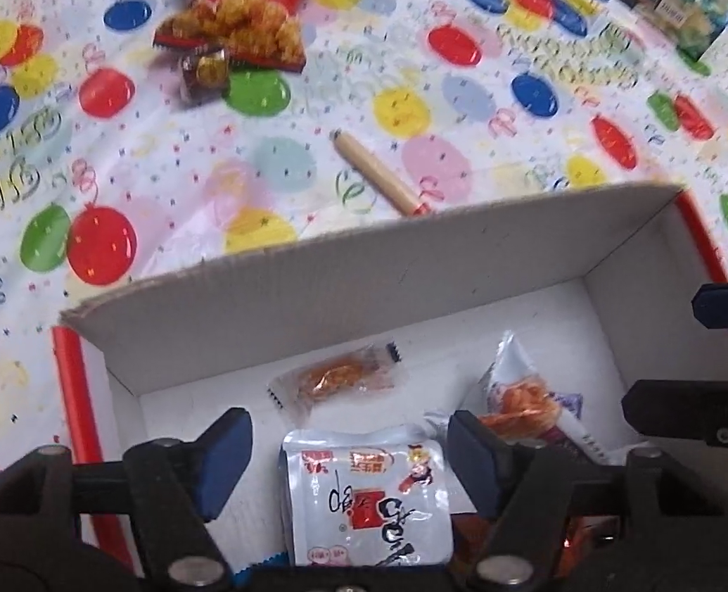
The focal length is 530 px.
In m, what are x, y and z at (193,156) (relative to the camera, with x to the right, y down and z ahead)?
(-0.103, -0.084, 0.297)

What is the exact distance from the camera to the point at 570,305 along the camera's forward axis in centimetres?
30.9

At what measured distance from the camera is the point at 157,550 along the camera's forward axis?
6.3 centimetres

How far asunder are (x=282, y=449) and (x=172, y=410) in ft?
0.203

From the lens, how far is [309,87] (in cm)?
33.5

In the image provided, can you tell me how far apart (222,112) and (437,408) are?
22.4 centimetres

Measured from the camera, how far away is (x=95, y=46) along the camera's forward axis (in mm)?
318

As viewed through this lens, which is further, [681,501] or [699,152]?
[699,152]

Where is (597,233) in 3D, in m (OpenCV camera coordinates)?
(0.119, -0.032, 0.248)

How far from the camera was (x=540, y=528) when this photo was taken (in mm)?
70

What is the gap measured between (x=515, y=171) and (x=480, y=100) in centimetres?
6.4

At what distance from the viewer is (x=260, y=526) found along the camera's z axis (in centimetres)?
23.0

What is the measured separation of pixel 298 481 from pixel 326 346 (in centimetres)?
7.8

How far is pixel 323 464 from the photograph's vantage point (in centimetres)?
21.3

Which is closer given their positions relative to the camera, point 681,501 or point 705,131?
point 681,501

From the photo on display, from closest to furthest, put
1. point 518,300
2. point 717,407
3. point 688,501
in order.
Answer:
point 688,501 → point 717,407 → point 518,300

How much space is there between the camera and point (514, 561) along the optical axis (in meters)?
0.062

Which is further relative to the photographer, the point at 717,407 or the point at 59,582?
the point at 717,407

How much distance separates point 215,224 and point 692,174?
391 millimetres

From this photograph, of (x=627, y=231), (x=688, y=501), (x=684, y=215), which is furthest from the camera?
(x=627, y=231)

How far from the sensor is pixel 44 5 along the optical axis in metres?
0.327

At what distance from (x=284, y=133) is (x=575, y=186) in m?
0.205

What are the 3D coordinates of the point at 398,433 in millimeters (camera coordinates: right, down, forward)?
(17, 67, 252)
